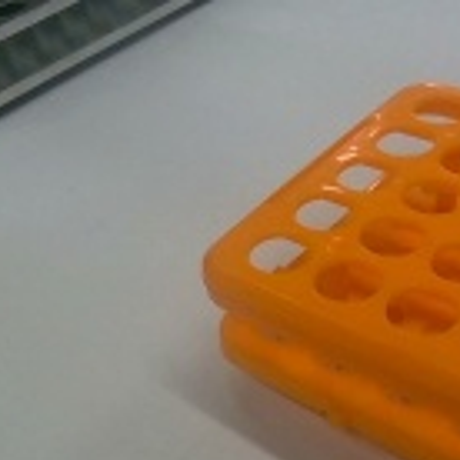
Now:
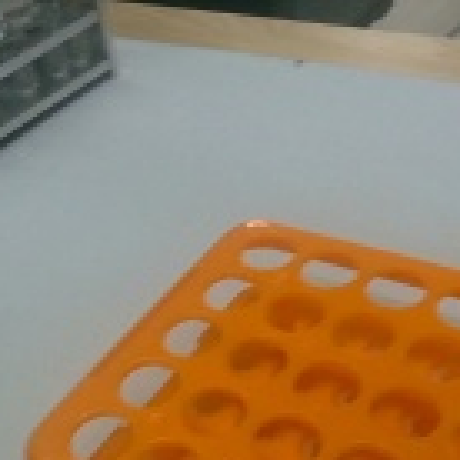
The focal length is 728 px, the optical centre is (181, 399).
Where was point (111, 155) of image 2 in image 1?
[255, 46]
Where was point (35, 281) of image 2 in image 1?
[180, 153]
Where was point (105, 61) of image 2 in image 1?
out of view
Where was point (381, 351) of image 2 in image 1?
out of view
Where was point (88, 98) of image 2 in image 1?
out of view
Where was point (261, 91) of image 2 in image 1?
out of view
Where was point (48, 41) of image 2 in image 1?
out of view
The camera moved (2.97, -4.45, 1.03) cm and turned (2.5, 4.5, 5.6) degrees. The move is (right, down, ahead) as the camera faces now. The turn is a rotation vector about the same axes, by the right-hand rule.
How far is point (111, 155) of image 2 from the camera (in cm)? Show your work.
Match in image 1: (255, 46)
Lens distortion: small
With the camera's turn undone = (255, 46) rotated by (-2.5, -4.5, -5.6) degrees = (164, 83)
Parallax in y = 83 - 155 = -72 px
Pixels from centre = 83 - 399 = -316 px
Depth = (focal length · move down - pixels from centre · move ahead) / parallax = (728 · (-4.45) - (-316) · 1.03) / (-72) = (-3239.6 - (-325.48)) / (-72) = -2914.12 / (-72) = 40.5 cm
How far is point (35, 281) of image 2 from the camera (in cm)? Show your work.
Match in image 1: (180, 153)
Lens distortion: small
With the camera's turn undone = (180, 153) rotated by (-2.5, -4.5, -5.6) degrees = (101, 191)
Parallax in y = 191 - 281 = -90 px
Pixels from centre = 191 - 399 = -208 px
Depth = (focal length · move down - pixels from centre · move ahead) / parallax = (728 · (-4.45) - (-208) · 1.03) / (-90) = (-3239.6 - (-214.24)) / (-90) = -3025.36 / (-90) = 33.6 cm
